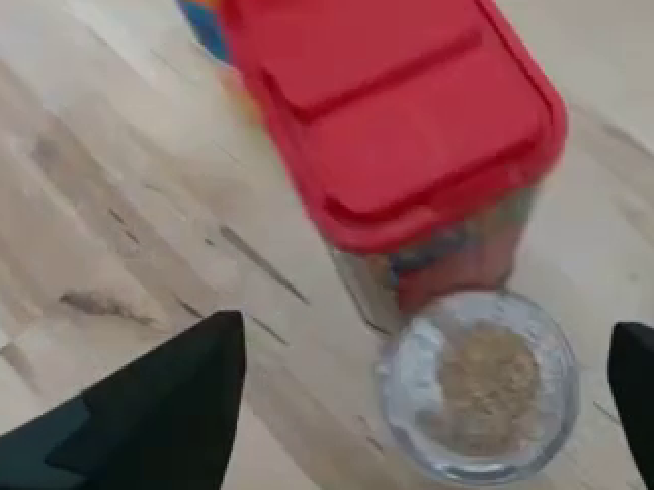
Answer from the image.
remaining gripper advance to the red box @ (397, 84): 2.1 cm
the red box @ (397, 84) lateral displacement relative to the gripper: Left 0.6 cm
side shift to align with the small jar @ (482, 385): Right 1.0 cm
